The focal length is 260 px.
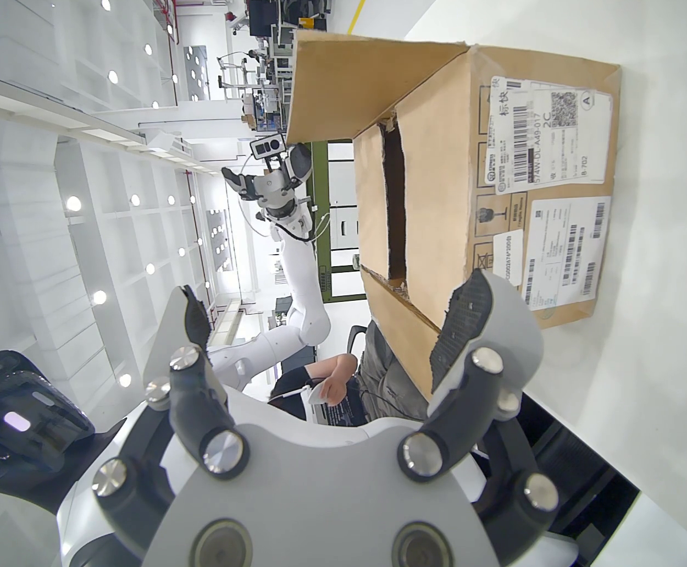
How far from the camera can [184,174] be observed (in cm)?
694.4

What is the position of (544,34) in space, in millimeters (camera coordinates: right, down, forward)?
(220, -269, 250)

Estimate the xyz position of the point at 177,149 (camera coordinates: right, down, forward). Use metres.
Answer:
(-3.905, -3.109, 5.672)

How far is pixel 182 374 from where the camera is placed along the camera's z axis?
0.236 ft

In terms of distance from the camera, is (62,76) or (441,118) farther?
(62,76)

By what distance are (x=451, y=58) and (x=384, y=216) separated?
0.212m

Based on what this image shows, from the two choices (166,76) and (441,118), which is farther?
(166,76)

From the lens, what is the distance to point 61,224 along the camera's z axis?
3.779 meters

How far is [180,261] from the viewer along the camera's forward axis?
21.261 ft

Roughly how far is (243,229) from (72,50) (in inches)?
180.50

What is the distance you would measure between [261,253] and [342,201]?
5.485 m

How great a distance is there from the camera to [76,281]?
3.994m

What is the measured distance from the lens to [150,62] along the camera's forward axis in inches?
198.14

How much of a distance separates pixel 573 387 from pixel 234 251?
25.187 feet

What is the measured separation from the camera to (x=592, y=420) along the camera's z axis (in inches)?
10.83

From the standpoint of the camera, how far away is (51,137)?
3.514m

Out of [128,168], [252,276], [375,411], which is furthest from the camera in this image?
[252,276]

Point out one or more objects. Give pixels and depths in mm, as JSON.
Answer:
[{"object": "box", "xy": [485, 185], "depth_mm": 196}]
